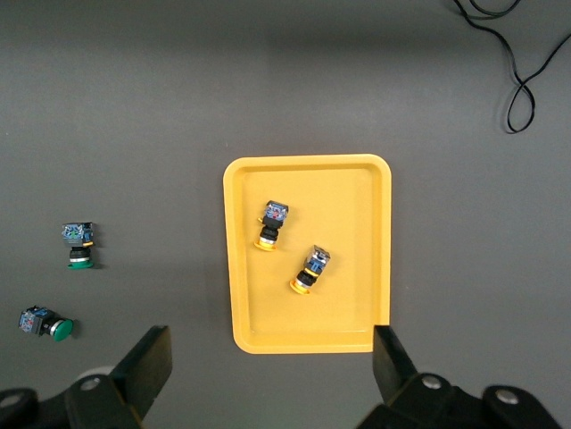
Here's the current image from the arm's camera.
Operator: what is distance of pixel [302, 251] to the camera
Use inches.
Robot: 23.2
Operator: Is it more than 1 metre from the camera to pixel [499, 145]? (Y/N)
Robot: N.
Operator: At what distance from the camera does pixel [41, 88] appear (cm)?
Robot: 56.9
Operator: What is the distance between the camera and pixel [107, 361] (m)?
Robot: 0.639
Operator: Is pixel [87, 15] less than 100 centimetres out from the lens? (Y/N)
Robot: Y.
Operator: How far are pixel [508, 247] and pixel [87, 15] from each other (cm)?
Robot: 78.7
